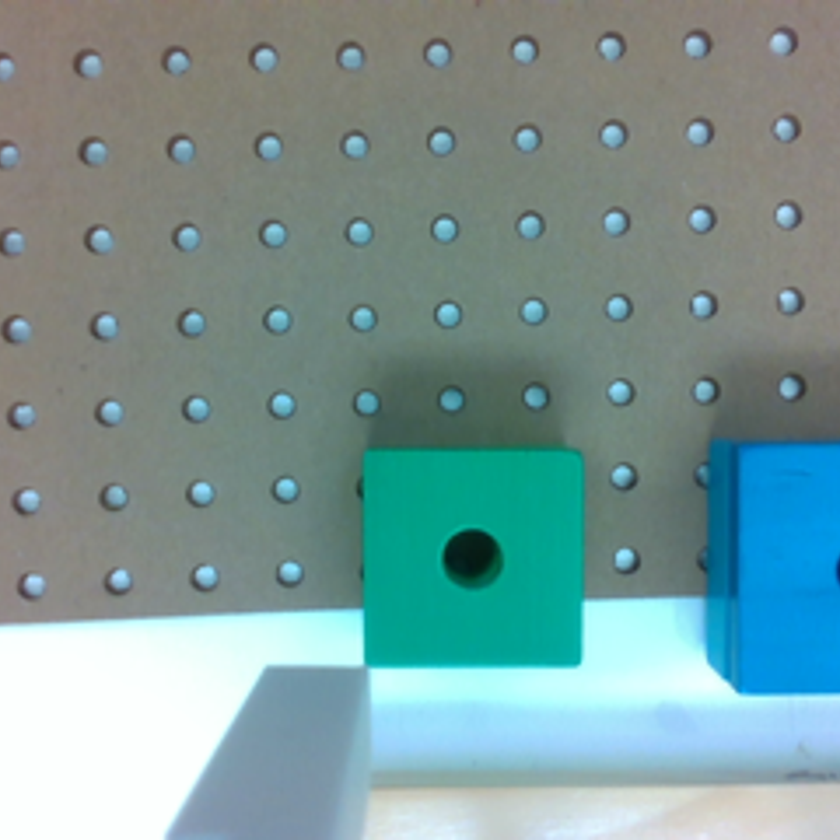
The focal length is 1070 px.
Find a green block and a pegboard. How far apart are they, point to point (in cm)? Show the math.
Green block: at (474, 530), depth: about 30.7 cm
Pegboard: at (197, 253), depth: about 30.6 cm
Gap in the image plane: about 11.2 cm
Depth gap = 30.7 - 30.6 = 0.1 cm
Total distance = sqrt(gap in the image plane^2 + depth gap^2) = sqrt(11.2^2 + 0.1^2) = 11.2 cm
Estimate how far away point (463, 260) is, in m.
0.308
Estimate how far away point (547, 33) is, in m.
0.306
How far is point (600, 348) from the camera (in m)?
0.309
